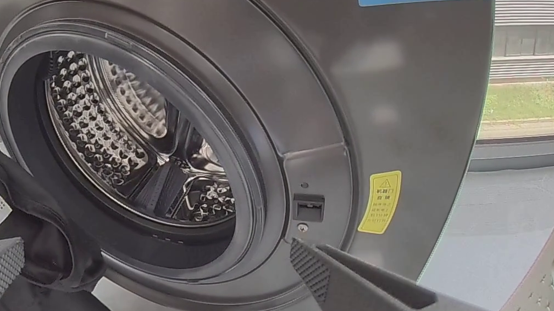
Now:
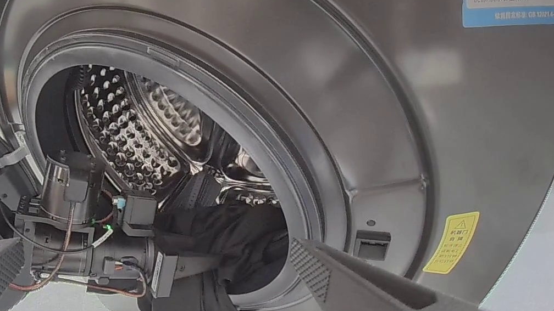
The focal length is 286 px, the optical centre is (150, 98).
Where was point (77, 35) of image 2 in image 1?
[46, 24]
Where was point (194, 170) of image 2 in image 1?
[161, 161]
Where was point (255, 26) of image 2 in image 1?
[196, 16]
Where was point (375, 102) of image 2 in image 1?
[298, 78]
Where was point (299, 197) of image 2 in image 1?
[241, 169]
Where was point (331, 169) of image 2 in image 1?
[267, 140]
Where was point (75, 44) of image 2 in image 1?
[45, 32]
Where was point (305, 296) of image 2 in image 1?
[260, 267]
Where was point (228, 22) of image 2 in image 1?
[174, 13]
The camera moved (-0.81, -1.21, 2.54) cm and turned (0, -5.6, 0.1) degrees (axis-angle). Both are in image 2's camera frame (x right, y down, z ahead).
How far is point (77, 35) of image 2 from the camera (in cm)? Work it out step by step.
Same point in image 1: (46, 24)
Lens distortion: small
With the camera's turn undone = (46, 24) rotated by (0, 5.6, -0.1) degrees = (77, 26)
Disparity in y = 26 − 35 = -9 px, too small to triangulate
Depth by eye ≈ 19.7 cm
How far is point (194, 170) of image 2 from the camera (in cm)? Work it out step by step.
Same point in image 1: (161, 161)
Lens distortion: small
With the camera's turn undone = (161, 161) rotated by (0, 5.6, -0.1) degrees = (189, 161)
Disparity in y = 161 − 170 = -9 px, too small to triangulate
Depth by eye ≈ 59.9 cm
